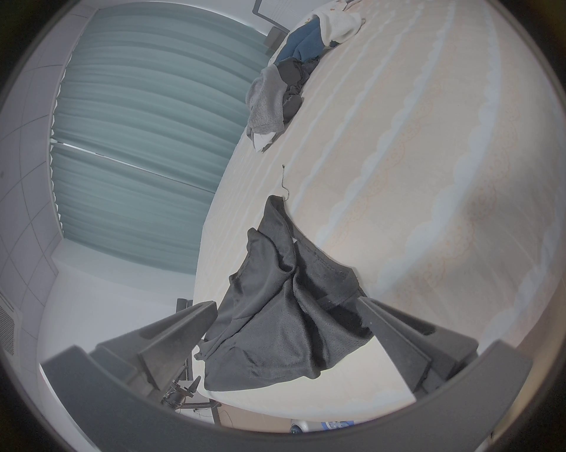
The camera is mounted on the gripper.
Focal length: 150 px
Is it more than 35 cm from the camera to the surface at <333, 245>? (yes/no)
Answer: no
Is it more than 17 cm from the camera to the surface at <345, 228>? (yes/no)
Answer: no
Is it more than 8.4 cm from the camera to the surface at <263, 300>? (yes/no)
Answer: yes
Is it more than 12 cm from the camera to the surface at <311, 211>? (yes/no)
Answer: yes
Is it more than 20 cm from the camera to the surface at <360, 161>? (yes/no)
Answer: no
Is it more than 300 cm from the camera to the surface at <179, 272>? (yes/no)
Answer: no
